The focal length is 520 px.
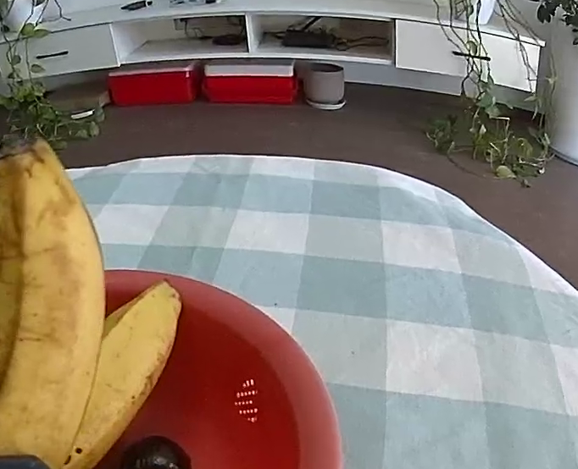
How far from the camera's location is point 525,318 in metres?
0.30

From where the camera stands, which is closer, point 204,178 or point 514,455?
point 514,455

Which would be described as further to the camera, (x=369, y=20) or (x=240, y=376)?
(x=369, y=20)

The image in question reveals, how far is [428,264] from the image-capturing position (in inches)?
13.48

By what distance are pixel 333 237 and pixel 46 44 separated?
1.82 m

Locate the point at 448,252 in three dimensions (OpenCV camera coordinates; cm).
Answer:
(11.3, 0.7, 35.6)

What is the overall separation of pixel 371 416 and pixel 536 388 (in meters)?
0.10

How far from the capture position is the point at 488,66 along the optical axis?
5.415 ft

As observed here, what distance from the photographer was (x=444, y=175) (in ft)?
5.14

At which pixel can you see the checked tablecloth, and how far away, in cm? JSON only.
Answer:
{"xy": [523, 442], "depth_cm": 22.5}

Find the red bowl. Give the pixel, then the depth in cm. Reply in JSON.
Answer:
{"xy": [277, 376], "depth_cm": 18.7}

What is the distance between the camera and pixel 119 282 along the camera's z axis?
0.23 metres

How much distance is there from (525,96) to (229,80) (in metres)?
1.12

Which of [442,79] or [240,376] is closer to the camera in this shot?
[240,376]

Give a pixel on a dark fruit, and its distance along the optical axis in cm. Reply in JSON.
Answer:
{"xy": [156, 455], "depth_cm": 18.3}

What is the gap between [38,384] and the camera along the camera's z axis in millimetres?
107

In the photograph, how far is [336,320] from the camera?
0.29 meters

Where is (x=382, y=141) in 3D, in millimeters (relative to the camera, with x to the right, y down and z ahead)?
(324, -323, 1740)

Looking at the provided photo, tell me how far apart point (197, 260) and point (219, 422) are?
0.14 metres

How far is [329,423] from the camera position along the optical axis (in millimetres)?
164
